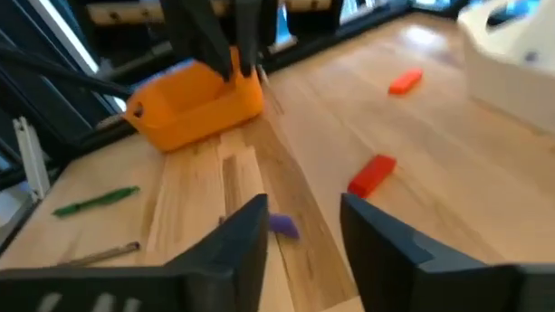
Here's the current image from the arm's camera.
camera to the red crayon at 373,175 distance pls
25.5 centimeters.
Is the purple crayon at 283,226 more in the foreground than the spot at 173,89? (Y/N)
Y.
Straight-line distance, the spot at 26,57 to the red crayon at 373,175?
56.1 centimeters.
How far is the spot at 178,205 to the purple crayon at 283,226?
14.6 centimeters.
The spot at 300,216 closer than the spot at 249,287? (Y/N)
N.
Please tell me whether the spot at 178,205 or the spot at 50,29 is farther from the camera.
The spot at 50,29.
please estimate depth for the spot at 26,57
46.9 centimeters.
